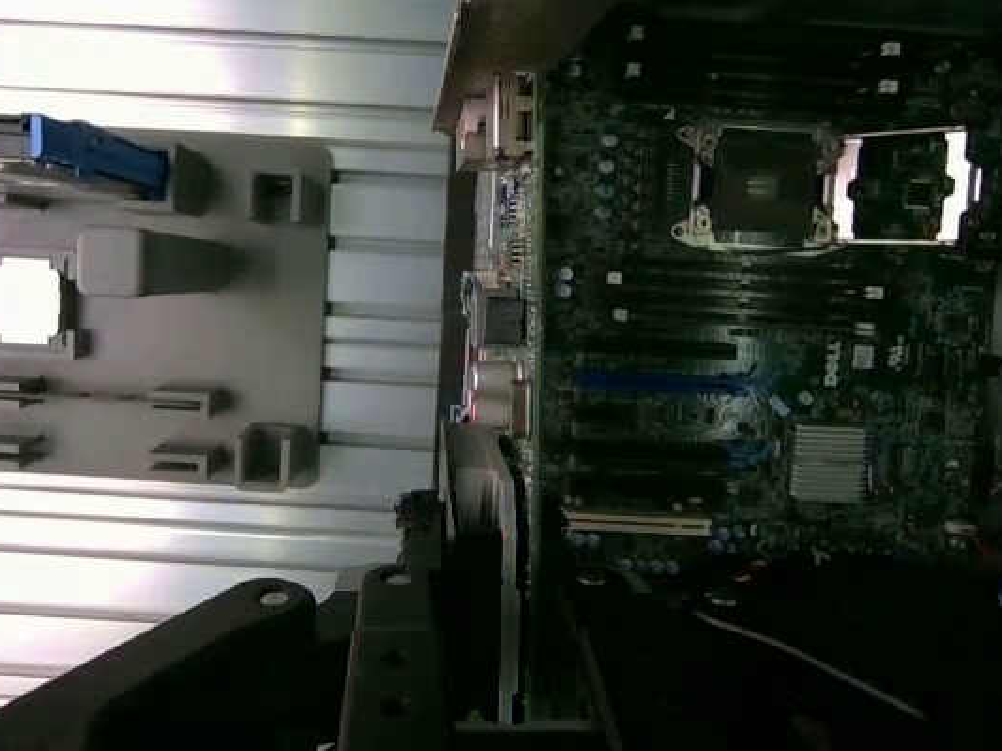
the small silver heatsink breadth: 4.4 cm
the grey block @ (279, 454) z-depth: 43.1 cm
